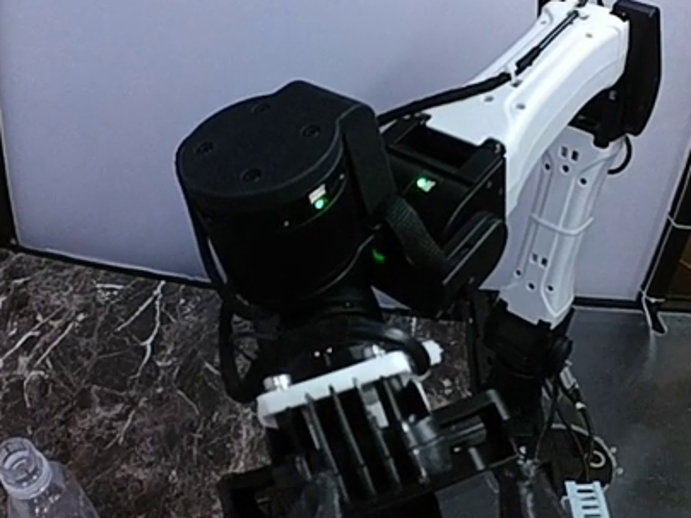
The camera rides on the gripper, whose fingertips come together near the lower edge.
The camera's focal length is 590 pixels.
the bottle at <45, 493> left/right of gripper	left
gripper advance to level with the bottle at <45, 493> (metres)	0.100
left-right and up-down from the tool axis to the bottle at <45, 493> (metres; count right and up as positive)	(-0.214, -0.180)
